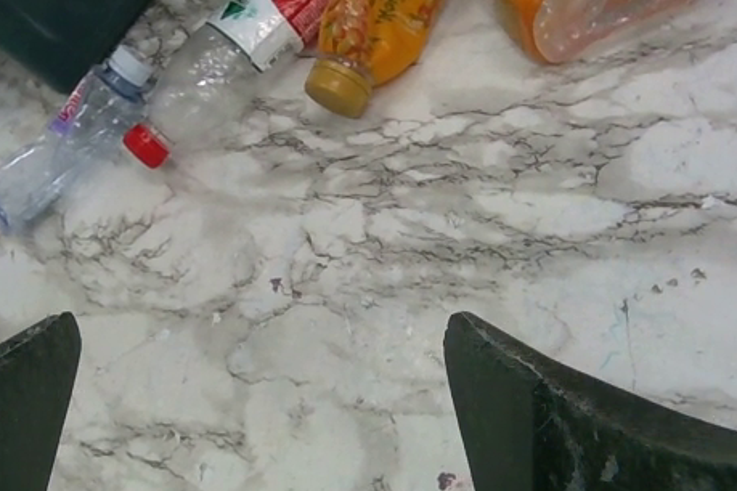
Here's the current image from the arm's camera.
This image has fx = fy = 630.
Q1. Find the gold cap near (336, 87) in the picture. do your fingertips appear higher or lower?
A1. lower

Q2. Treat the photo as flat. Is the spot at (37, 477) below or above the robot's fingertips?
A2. below

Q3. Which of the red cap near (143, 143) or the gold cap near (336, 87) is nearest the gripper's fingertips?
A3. the gold cap

